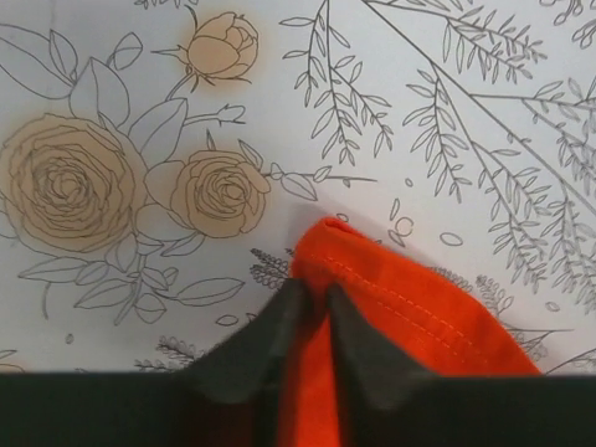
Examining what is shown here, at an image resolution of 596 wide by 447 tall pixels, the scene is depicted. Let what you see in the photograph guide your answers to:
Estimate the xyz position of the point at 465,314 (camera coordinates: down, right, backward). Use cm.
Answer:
(3.0, 5.5, -15.6)

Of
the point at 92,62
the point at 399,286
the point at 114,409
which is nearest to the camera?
the point at 114,409

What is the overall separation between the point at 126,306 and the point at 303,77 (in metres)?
0.085

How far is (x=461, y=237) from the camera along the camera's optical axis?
153mm

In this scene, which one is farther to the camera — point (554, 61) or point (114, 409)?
point (554, 61)

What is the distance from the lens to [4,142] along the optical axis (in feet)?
0.433

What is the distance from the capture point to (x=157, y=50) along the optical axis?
0.129 metres

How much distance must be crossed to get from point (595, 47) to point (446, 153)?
5.4 cm

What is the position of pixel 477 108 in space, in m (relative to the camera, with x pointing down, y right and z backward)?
(-0.034, 0.053, -0.142)

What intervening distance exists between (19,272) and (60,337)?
23 millimetres

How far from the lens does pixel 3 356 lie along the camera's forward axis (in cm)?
14.9

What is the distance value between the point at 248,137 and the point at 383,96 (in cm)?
4.0

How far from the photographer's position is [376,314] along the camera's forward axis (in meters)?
0.150

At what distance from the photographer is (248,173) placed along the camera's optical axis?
0.461 feet

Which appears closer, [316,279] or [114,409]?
[114,409]

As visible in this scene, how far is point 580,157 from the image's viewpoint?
149mm

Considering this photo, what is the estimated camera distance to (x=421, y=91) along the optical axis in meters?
0.139

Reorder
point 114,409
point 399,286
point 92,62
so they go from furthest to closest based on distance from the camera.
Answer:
point 399,286
point 92,62
point 114,409

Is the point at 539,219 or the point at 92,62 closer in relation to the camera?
the point at 92,62

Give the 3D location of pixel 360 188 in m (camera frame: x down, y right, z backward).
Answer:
(-0.011, 0.019, -0.145)

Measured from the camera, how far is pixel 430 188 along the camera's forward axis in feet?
0.483

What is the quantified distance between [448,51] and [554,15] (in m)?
0.033

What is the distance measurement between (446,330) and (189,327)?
3.22 inches
